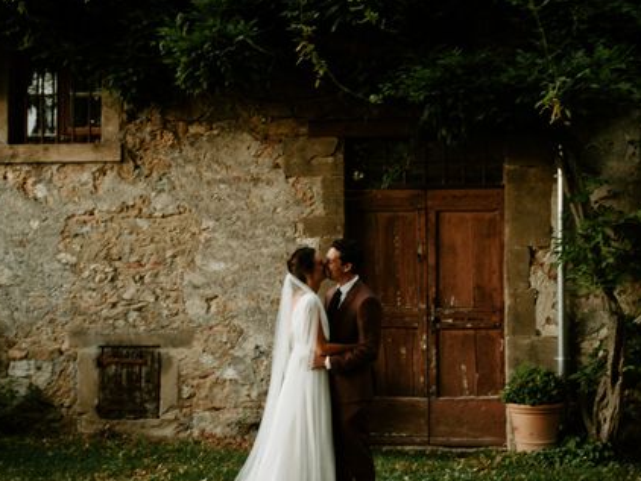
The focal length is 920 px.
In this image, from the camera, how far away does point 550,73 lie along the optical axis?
7.13 meters

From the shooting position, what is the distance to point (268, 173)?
8.34 metres

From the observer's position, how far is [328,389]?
516cm

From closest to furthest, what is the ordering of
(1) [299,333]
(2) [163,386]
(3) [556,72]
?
(1) [299,333]
(3) [556,72]
(2) [163,386]

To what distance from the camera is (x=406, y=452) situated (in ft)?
25.7

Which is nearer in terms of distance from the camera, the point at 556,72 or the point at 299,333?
the point at 299,333

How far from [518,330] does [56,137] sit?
466 cm

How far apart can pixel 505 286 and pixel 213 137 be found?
2.94 m

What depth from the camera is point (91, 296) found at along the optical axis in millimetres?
8553

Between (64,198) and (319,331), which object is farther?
(64,198)

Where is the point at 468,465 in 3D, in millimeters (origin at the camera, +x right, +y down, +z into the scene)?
(1165, 1769, 7211)

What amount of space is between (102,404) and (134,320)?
0.82 meters

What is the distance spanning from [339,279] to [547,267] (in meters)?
3.17

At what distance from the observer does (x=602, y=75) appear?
6.87 m

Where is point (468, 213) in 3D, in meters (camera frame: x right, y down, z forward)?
(1.32, -0.24, 8.17)

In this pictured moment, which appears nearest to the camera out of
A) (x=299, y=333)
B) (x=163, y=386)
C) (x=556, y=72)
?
(x=299, y=333)

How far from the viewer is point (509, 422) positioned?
7.69 meters

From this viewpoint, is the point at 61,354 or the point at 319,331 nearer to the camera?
the point at 319,331

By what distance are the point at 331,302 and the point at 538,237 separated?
124 inches

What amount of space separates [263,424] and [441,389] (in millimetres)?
3247

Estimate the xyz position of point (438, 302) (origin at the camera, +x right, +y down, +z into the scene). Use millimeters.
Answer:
(1046, 554, 8153)

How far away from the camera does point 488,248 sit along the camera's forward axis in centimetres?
814

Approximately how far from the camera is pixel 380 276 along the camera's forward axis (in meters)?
8.25
